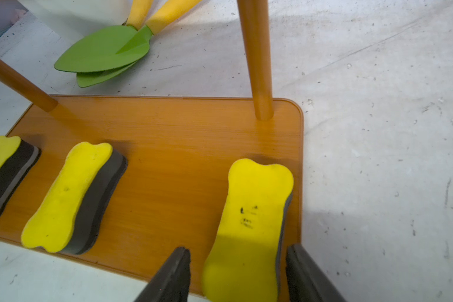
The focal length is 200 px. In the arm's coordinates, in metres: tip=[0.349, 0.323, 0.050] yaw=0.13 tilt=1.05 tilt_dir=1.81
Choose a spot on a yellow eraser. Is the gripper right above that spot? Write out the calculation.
Yellow eraser: pixel (240, 271)
Going straight down, the gripper lands at: (238, 256)
Error right in the image ≈ 0.000 m
Error up in the image ≈ -0.006 m
Image right, in the arm's axes = (cos(yaw), sin(yaw)) = (cos(0.13), sin(0.13)) = (0.992, 0.130)
Image up, in the arm's axes = (-sin(yaw), cos(yaw)) = (-0.130, 0.992)
Move = error right × image right + error up × image up = 0.000 × (0.992, 0.130) + (-0.006) × (-0.130, 0.992) = (0.001, -0.006) m
Target = tip + move = (0.349, 0.323) + (0.001, -0.006) = (0.350, 0.317) m
Length of the move = √(0.001² + (-0.006)²) = 0.006 m
Lined up (within 0.02 m)? 0.006 < 0.02, so yes
